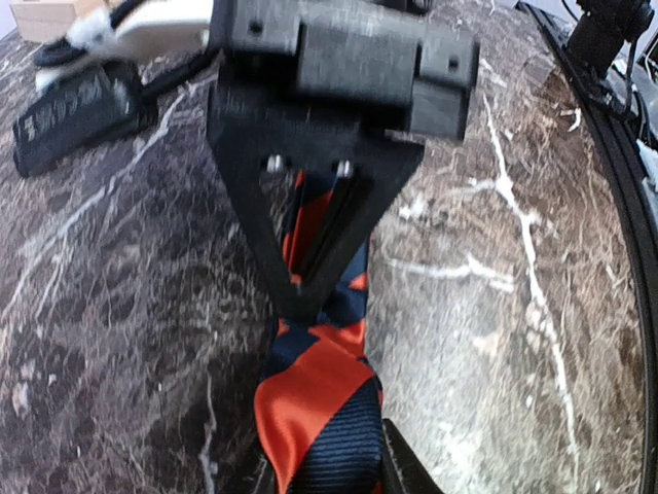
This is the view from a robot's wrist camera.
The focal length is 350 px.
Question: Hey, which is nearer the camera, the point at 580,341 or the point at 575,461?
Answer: the point at 575,461

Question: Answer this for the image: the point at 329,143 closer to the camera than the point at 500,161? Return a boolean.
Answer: true

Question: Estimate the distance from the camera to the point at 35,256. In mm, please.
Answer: 148 mm

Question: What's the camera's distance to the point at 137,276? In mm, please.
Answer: 150 mm

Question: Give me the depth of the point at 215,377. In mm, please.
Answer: 133 mm

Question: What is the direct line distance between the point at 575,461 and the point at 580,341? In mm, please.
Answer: 65 mm

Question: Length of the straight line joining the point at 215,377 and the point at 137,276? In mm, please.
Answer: 61 mm

